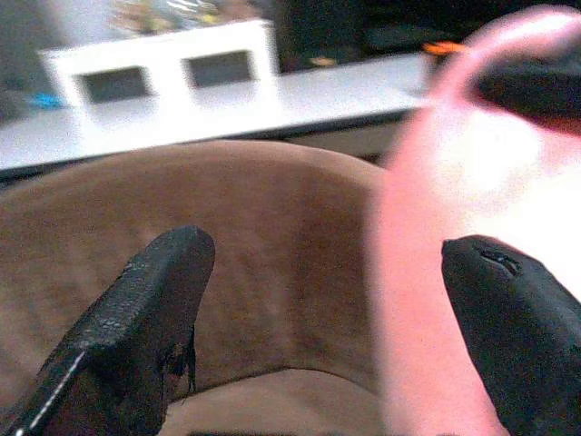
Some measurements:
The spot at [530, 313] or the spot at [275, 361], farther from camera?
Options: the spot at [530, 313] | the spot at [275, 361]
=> the spot at [275, 361]
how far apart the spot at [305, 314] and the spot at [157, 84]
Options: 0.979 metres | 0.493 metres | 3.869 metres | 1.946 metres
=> 0.979 metres
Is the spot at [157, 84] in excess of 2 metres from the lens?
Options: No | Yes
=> No
